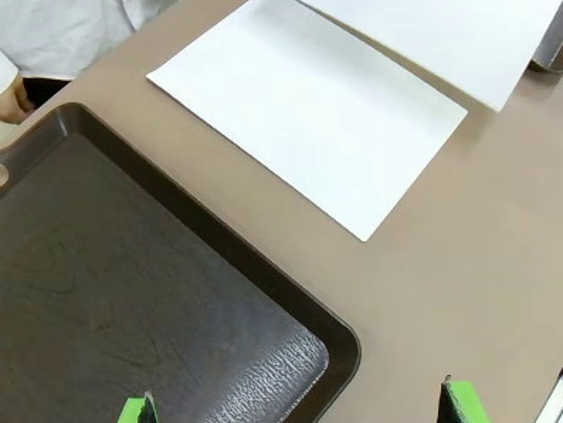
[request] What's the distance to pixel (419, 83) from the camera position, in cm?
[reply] 57.1 centimeters
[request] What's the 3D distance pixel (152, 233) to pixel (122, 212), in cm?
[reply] 3.8 centimeters
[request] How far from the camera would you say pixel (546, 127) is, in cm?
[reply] 56.4 centimeters
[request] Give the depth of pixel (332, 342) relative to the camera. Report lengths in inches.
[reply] 16.8 inches
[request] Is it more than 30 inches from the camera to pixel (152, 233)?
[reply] no
